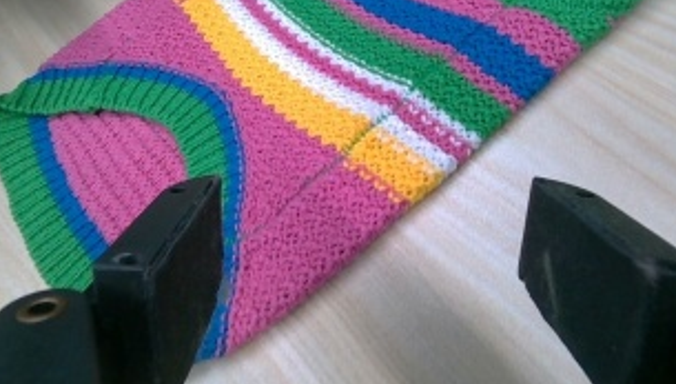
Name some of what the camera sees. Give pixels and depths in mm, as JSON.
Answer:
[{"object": "sweater", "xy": [333, 72], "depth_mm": 174}]

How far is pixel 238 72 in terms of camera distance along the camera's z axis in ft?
0.602

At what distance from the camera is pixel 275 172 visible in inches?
6.32

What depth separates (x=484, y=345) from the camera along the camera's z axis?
0.437 ft

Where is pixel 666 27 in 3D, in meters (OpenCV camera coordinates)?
(0.110, -0.055, 0.161)

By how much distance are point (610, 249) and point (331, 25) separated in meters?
0.139

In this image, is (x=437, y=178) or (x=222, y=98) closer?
(x=437, y=178)

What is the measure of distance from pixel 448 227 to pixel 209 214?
0.083 metres

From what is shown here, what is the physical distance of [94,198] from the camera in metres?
0.176

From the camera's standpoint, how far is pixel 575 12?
16.1 cm

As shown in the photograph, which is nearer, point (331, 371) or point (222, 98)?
point (331, 371)

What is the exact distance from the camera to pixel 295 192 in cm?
15.6

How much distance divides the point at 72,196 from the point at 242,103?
7.4 cm

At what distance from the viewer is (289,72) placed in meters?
0.178

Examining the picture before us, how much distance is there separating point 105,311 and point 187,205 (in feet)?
0.078

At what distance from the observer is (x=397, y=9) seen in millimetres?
180

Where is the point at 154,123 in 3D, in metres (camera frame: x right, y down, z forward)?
(-0.072, -0.027, 0.186)
